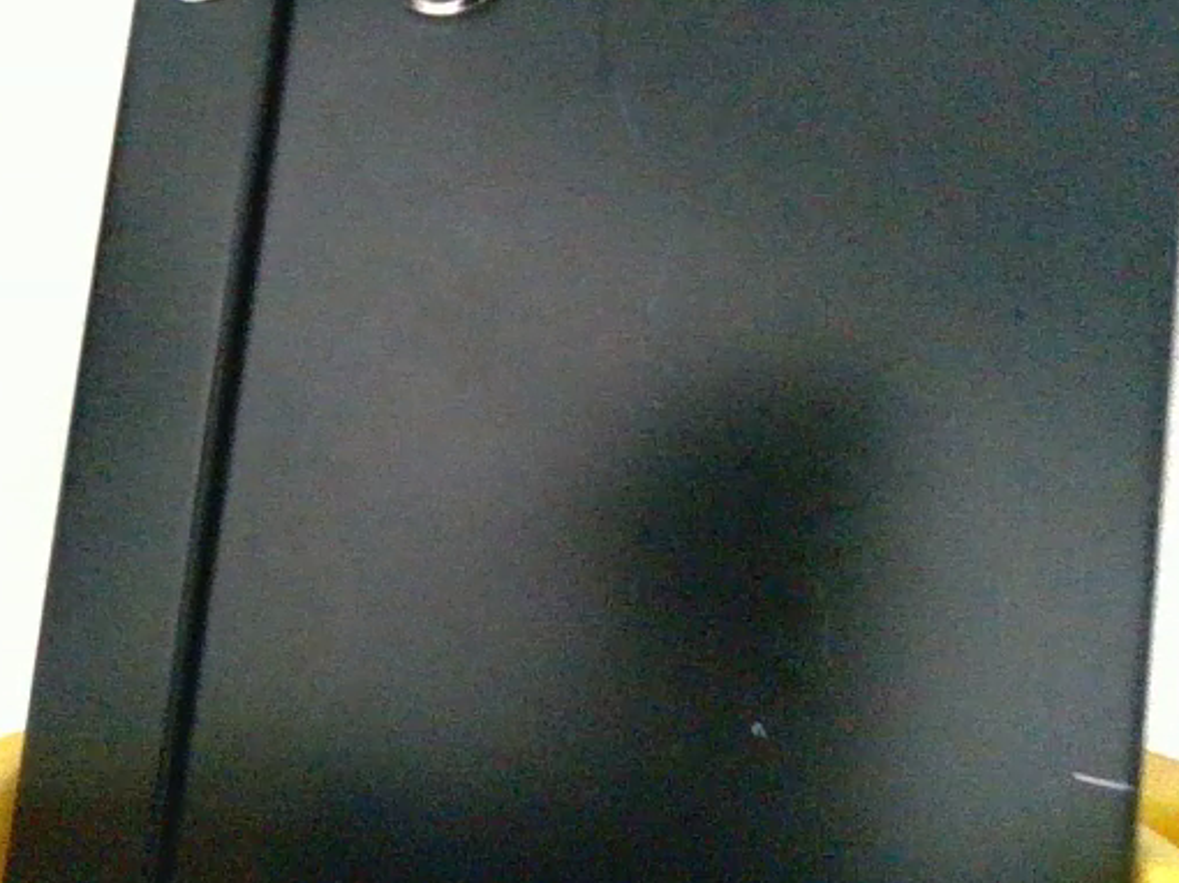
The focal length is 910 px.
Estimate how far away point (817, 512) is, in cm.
6.4
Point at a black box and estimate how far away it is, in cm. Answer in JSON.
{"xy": [669, 442], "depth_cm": 6.7}
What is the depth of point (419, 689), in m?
0.069
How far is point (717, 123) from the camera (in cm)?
6.8
